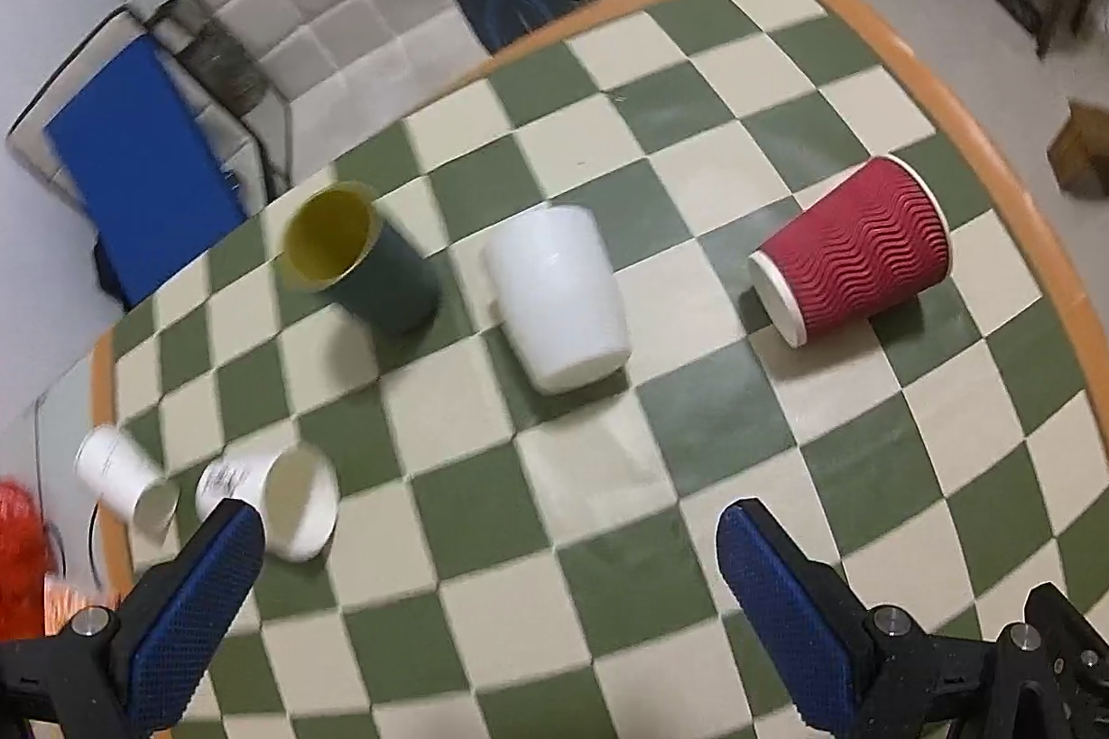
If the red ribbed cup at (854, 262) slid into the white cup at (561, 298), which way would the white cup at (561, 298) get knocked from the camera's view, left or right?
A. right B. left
B.
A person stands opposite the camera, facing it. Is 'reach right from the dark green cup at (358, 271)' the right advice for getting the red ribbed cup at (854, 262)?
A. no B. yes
A.
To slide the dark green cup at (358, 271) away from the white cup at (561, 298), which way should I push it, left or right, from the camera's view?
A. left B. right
A.
